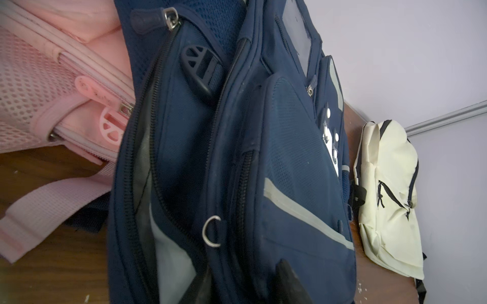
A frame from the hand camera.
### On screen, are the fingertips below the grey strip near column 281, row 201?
yes

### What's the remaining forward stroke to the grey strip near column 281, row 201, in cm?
approx. 2.2 centimeters

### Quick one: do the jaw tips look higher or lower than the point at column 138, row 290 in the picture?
higher

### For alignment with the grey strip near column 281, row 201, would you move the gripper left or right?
right

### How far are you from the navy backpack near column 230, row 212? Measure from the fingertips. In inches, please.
approx. 1.2 inches

